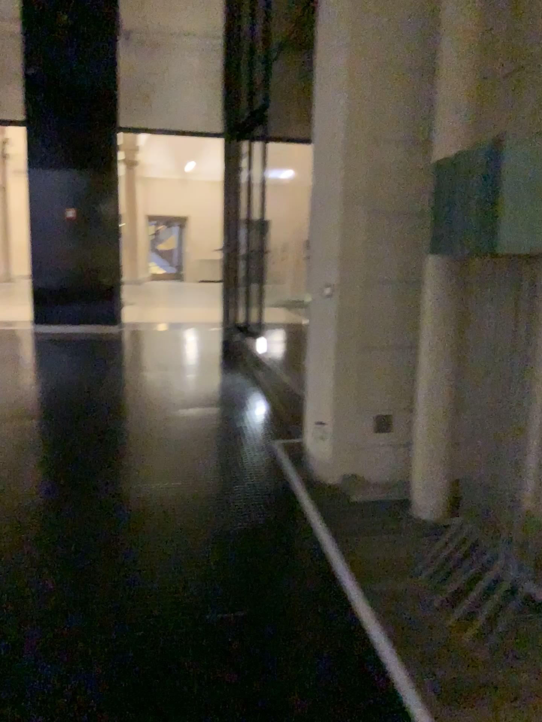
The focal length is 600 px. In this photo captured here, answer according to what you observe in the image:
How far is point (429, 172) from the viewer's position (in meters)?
3.15

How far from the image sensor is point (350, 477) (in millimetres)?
3707

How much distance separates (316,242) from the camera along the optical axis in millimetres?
3609

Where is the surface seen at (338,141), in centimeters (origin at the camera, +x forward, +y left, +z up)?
(345, -40, 122)

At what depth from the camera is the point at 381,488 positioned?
3.78 m

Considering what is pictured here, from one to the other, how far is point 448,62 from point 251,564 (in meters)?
2.94

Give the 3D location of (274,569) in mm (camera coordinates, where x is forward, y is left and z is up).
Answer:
(2500, -17, -902)

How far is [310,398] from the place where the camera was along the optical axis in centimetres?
377

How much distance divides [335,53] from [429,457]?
7.54 ft

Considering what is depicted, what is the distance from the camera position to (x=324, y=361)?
365cm

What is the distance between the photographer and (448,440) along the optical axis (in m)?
3.03

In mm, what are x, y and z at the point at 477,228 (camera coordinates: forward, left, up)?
(2230, -769, 463)

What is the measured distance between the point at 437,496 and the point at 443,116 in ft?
7.06

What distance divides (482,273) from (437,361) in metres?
0.48

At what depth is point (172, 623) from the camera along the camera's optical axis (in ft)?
6.88

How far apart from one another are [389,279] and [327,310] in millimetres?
414

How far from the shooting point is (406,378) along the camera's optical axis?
3625 millimetres

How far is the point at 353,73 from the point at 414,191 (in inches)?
31.9
